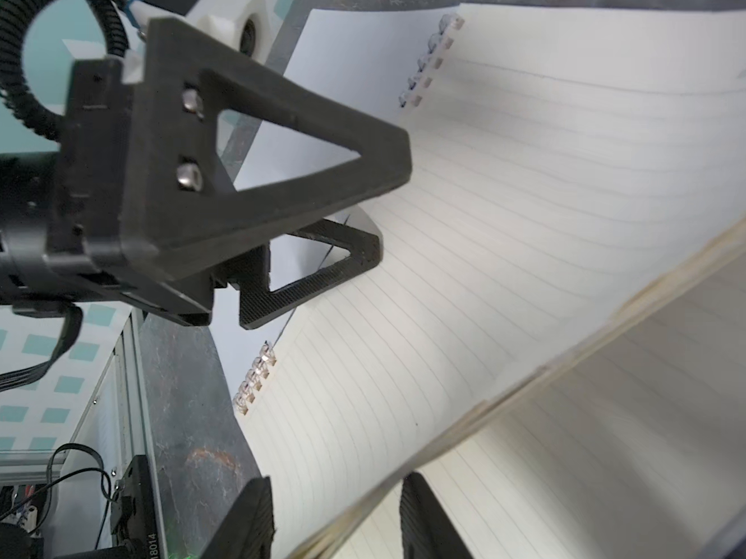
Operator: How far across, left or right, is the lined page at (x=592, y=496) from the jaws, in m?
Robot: 0.077 m to the right
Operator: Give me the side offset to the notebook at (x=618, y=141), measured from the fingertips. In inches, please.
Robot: 3.8 in to the right
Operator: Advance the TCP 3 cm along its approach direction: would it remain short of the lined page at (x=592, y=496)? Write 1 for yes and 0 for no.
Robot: 0
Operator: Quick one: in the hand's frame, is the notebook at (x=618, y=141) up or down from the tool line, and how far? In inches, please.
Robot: 2.9 in up
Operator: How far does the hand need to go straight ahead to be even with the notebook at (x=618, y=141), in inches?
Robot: 2.9 in
